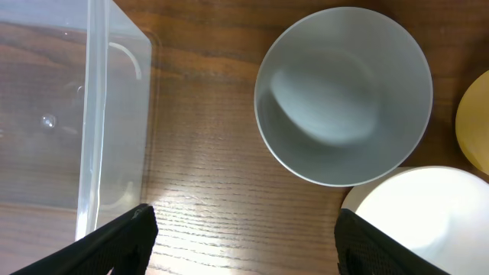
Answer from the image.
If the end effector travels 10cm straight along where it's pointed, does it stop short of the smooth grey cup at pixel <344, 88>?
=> Yes.
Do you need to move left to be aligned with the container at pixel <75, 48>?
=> Yes.
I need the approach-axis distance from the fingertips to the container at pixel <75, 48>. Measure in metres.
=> Approximately 0.150m.
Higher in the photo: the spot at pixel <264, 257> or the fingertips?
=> The fingertips.
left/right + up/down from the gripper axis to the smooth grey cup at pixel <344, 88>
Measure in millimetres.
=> 86mm right, 21mm up.
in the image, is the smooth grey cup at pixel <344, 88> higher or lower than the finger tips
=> Higher.
